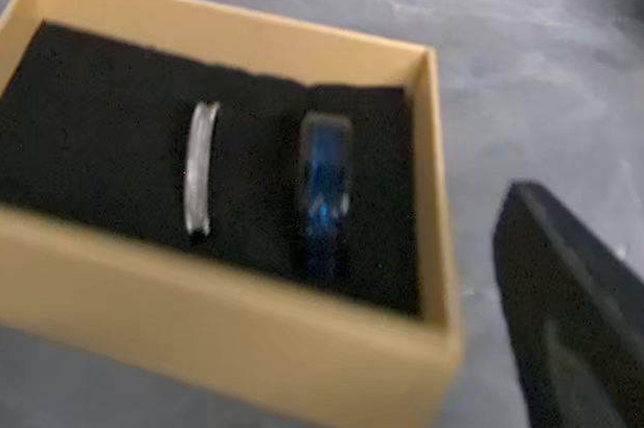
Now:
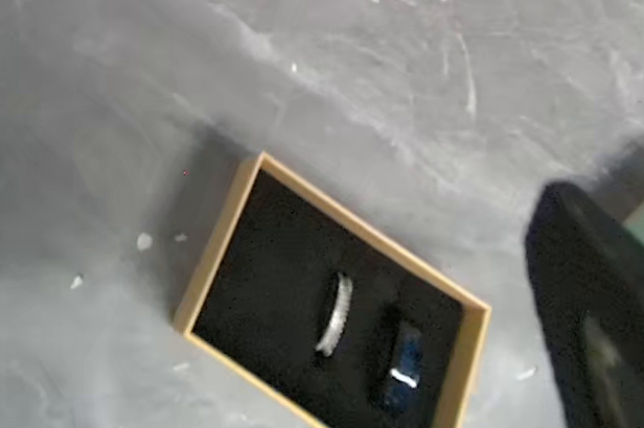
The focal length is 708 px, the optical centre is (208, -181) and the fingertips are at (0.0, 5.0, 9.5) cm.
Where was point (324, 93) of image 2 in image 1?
out of view
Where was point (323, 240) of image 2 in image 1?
[165, 79]
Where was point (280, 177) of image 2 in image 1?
[85, 18]
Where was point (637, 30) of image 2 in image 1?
out of view
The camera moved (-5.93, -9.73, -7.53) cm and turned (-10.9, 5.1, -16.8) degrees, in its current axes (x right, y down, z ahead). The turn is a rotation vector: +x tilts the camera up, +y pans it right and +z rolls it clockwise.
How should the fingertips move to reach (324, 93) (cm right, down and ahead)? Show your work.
Match in image 1: out of view, so can't triangulate
Depth by eye ≈ 24.1 cm
Right of the camera ≈ 4.0 cm
Down from the camera ≈ 8.8 cm
From the fingertips = (right, down, depth) - fingertips = (4.0, 8.8, 24.1) - (0.0, 5.0, 9.5) = (4.0, 3.8, 14.6) cm
Is that point where the fingertips would close? no
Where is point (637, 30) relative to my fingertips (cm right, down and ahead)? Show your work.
Match in image 1: out of view, so can't triangulate
Depth by eye ≈ 27.8 cm
Right of the camera ≈ 16.9 cm
Down from the camera ≈ 7.8 cm
From the fingertips = (right, down, depth) - fingertips = (16.9, 7.8, 27.8) - (0.0, 5.0, 9.5) = (16.9, 2.8, 18.3) cm
Is that point where the fingertips would close? no
